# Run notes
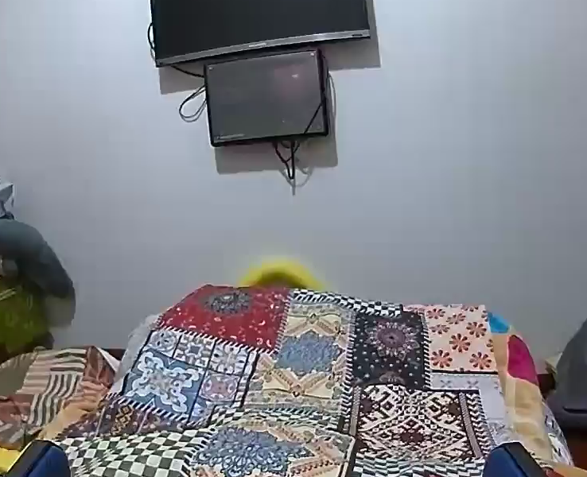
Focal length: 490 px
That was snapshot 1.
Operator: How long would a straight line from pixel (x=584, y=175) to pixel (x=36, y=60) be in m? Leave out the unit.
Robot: 2.09
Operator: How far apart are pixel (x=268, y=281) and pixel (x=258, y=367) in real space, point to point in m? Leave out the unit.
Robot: 0.88
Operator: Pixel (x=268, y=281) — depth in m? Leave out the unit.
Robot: 1.73
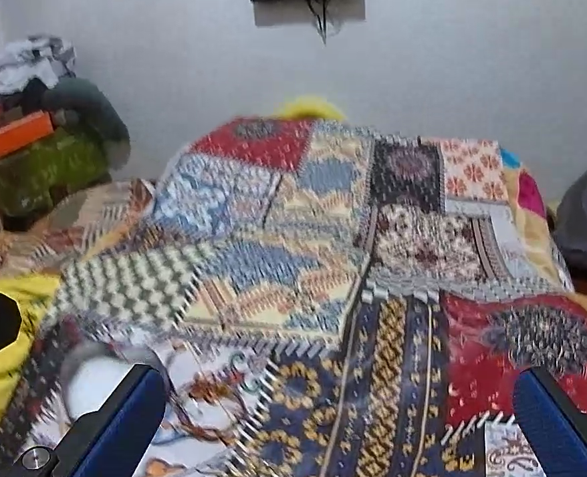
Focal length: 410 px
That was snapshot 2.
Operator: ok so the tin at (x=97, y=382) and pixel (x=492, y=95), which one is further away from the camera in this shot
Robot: pixel (x=492, y=95)
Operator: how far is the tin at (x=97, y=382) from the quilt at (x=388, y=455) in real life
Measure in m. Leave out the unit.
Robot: 0.25
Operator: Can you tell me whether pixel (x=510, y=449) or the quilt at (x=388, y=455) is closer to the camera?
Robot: pixel (x=510, y=449)
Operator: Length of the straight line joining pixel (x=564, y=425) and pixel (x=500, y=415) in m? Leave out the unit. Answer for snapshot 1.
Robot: 0.82
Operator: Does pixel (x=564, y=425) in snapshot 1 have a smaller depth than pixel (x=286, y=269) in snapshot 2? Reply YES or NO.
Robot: NO
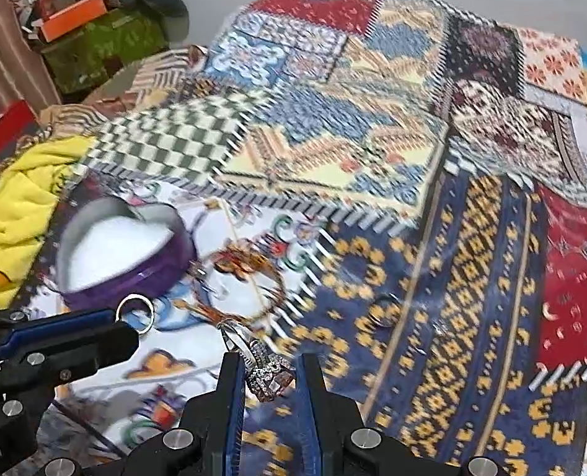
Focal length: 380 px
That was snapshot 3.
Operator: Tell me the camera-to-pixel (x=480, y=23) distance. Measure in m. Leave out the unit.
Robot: 0.61
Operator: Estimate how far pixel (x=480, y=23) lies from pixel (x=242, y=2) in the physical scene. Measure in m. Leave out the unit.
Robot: 1.15
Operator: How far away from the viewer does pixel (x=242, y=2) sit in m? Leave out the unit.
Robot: 1.41
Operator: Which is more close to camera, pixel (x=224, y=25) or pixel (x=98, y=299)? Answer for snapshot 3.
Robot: pixel (x=98, y=299)
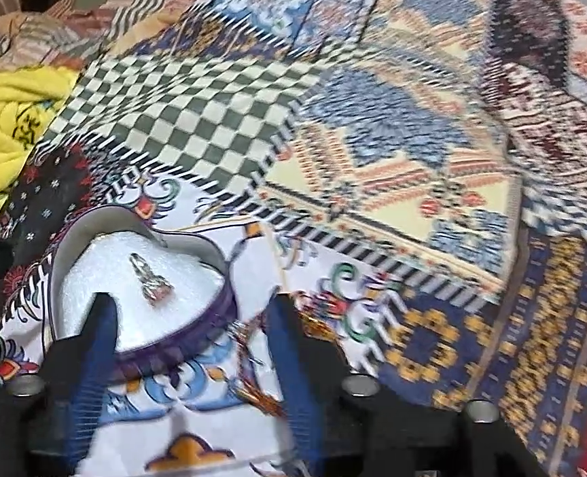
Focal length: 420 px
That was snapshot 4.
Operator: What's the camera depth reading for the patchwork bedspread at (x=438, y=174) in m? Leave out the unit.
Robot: 0.26
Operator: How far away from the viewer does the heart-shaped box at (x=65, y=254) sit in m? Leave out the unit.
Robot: 0.21
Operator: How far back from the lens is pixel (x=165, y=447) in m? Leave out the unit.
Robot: 0.18
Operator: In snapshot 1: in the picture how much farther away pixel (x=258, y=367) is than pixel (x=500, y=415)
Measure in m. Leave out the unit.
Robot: 0.15
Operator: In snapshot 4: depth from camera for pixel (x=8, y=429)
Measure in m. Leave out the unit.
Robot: 0.06
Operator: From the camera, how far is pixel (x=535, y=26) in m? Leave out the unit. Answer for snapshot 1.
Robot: 1.40
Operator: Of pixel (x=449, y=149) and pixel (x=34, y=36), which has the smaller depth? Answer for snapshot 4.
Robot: pixel (x=449, y=149)
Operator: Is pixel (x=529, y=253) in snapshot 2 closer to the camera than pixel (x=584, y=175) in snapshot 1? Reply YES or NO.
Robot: YES
